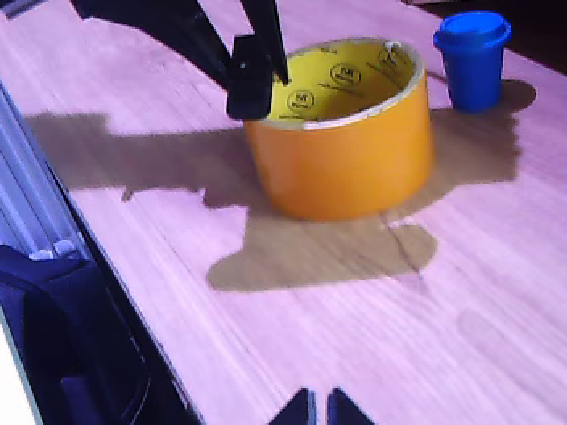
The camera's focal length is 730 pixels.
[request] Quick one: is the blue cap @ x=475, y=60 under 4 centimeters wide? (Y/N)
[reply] Y
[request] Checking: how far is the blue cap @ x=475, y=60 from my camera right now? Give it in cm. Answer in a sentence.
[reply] The depth is 35.6 centimeters.
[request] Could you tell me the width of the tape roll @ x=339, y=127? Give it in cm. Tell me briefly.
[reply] Somewhere near 8.0 centimeters.
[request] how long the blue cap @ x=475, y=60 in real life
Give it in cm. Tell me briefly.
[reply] 4.9 centimeters end to end.
